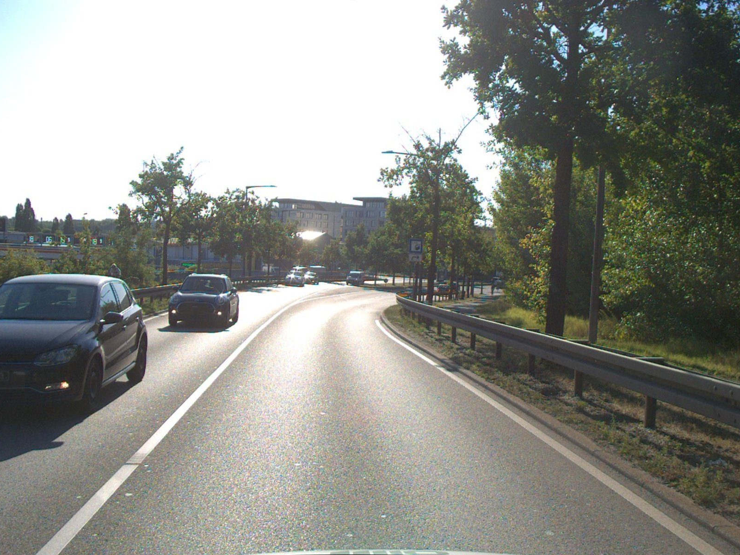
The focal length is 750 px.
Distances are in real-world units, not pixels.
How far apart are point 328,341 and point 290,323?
6380 mm

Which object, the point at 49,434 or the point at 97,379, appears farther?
the point at 97,379

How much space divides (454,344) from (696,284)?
645 cm

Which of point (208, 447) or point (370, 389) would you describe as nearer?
point (208, 447)

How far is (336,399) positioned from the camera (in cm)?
933

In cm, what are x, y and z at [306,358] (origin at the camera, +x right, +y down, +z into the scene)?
(-117, 143, 1388)

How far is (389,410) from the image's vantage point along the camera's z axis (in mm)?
8560

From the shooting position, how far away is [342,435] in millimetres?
7168

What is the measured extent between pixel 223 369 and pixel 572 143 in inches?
267

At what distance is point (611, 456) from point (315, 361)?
756 cm

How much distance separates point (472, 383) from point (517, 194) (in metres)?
23.7

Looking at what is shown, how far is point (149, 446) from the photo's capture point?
6607 mm

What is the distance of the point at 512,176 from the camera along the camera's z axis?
34675mm

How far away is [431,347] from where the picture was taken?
1574cm

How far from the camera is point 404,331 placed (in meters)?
20.1

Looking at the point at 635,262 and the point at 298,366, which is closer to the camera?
the point at 298,366

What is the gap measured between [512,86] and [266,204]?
6303 cm

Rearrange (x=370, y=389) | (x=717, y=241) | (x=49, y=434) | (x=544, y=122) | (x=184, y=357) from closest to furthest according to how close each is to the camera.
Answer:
(x=49, y=434), (x=370, y=389), (x=544, y=122), (x=184, y=357), (x=717, y=241)

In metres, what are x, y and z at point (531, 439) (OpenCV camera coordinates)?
(1.55, 1.48, 7.22)

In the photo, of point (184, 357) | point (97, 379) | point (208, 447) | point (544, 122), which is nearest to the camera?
point (208, 447)

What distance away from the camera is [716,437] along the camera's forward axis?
23.5 ft

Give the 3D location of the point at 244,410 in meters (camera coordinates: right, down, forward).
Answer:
(-1.42, 1.43, 8.38)

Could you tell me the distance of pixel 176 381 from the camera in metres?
10.8
